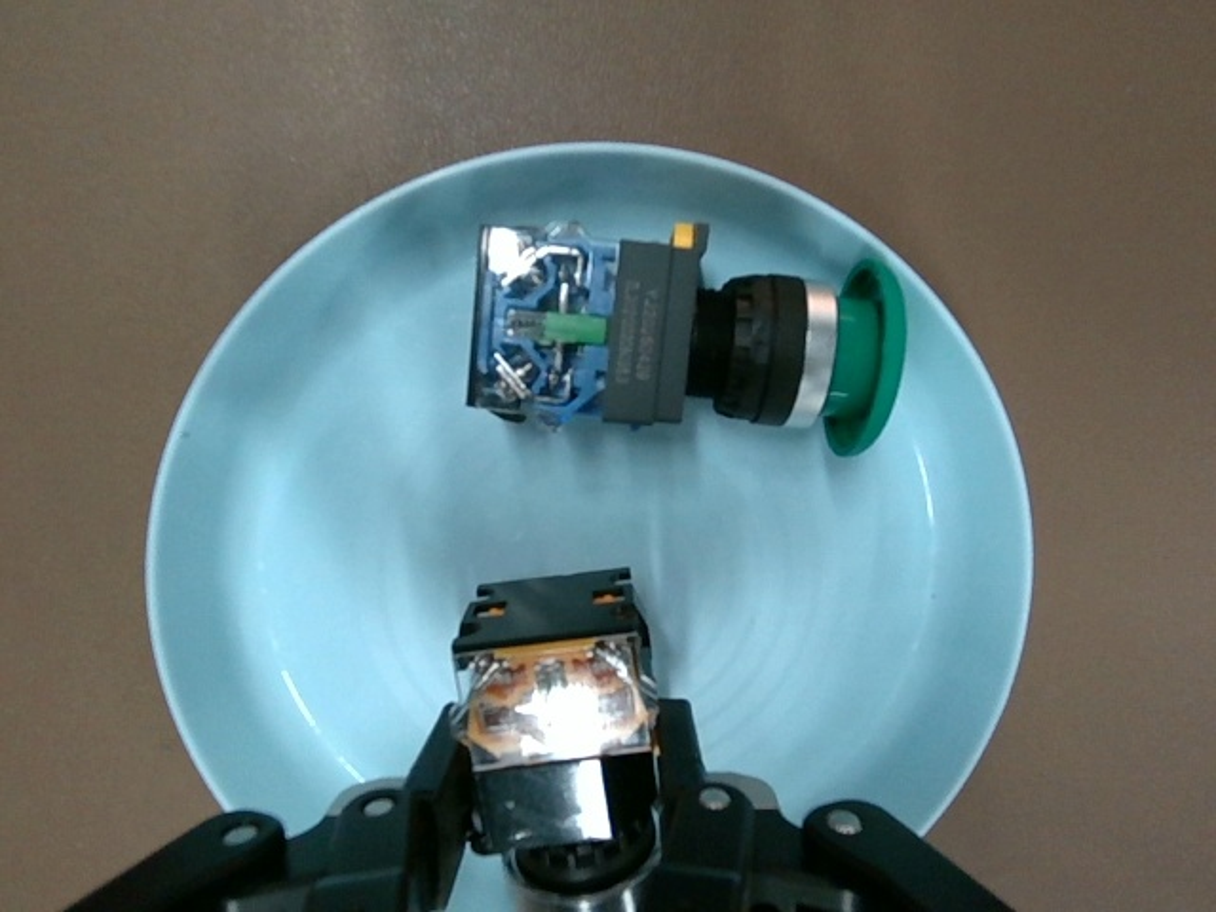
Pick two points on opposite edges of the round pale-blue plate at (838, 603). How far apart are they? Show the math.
Physical size: about 17.5 cm
Opposite edges: (156, 488), (1025, 488)
Size in pixels = 1025 - 156 = 869 px
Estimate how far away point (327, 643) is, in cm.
17.0
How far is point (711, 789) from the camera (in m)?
0.119
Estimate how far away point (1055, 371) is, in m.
0.168
